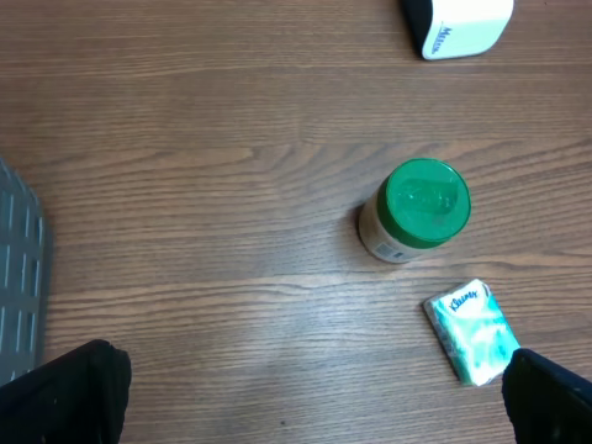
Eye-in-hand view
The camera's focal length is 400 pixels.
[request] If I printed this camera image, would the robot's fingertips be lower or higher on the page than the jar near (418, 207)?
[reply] In the camera image, the robot's fingertips appear lower than the jar near (418, 207).
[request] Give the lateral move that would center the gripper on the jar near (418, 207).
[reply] That's 7.5 centimetres to the right.
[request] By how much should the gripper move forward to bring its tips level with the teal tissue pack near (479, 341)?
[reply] Still 17.8 centimetres.
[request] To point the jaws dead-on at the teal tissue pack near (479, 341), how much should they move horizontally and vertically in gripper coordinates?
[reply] It's 13.3 centimetres to the right and 15.6 centimetres down in the gripper's frame.
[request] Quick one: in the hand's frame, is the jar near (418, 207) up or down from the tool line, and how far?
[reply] The up/down offset of the jar near (418, 207) from the tool axis, in gripper coordinates, is 4.4 centimetres down.
